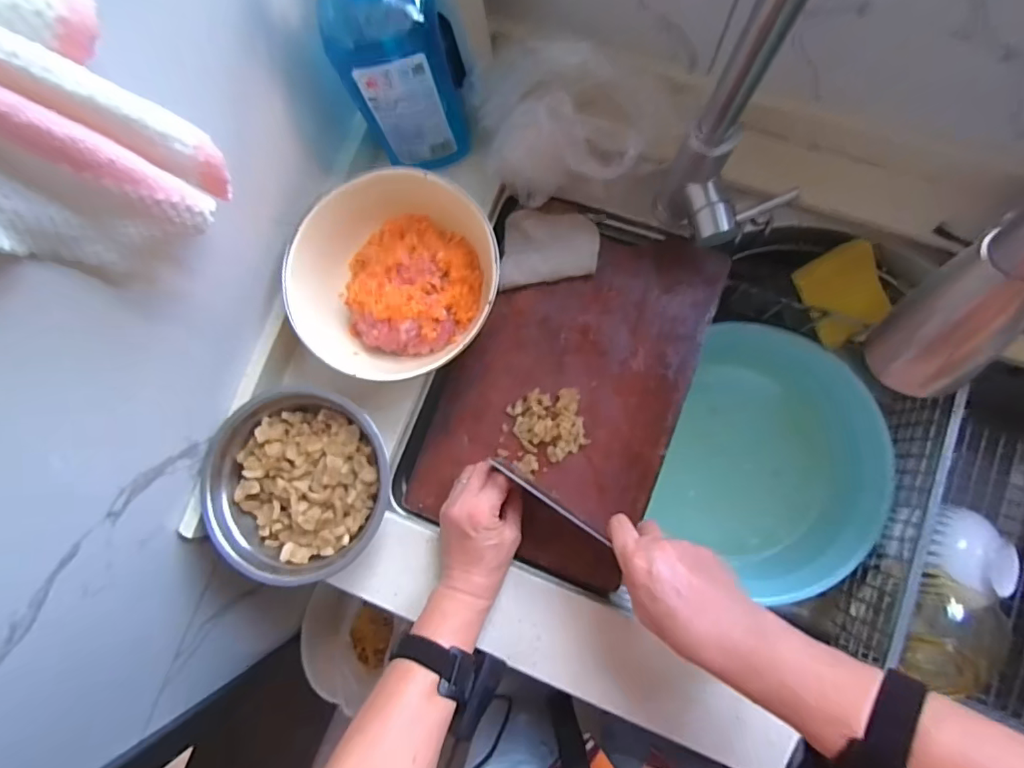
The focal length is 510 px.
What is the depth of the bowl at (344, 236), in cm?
51.5
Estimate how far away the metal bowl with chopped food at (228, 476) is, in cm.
50.7
